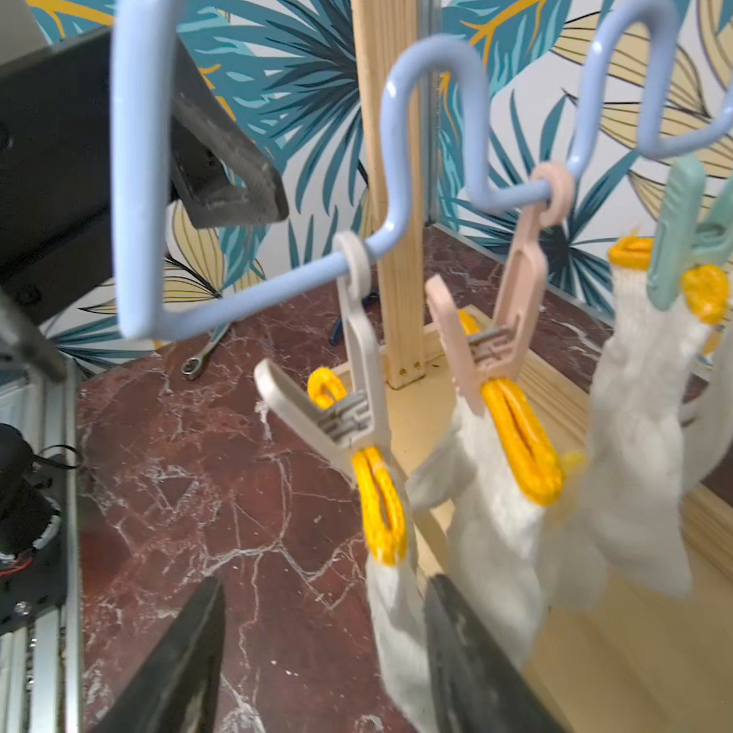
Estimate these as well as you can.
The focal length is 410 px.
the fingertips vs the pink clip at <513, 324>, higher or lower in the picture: lower
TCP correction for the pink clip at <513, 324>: right by 55 mm, then up by 43 mm
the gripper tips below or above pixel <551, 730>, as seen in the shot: above
